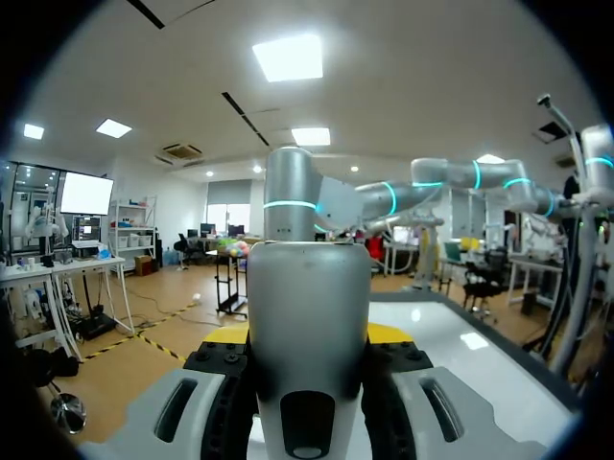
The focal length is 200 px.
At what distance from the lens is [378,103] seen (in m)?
2.046

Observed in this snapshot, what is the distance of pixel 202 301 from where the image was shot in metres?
2.453

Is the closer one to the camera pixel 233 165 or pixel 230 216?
pixel 233 165

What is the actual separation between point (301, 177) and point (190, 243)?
18.558 feet

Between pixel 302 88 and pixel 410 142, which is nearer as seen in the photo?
pixel 302 88

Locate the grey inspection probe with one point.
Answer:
[307,278]

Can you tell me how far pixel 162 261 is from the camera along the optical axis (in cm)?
407.0

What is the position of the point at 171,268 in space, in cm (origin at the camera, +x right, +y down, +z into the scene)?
(-338.5, 76.8, 401.8)

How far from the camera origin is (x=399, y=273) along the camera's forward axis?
15.654 ft

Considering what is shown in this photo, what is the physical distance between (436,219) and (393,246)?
2.711 m

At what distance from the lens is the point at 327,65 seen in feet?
4.800

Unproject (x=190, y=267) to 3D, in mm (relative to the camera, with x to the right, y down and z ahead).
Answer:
(-2997, 764, 4355)

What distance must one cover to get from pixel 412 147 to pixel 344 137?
1.287m

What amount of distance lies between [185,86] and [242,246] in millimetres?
2029

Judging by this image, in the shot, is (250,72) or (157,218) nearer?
(250,72)

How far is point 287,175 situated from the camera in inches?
13.44

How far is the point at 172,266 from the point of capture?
421.8cm

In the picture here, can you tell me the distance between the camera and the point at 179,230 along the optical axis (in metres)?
4.808
